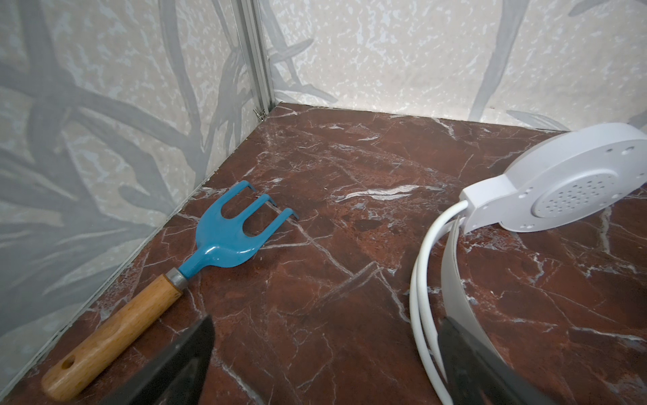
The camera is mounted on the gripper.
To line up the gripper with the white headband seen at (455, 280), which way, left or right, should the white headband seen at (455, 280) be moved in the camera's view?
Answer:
Left.
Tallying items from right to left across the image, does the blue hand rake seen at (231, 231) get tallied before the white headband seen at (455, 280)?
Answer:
No.
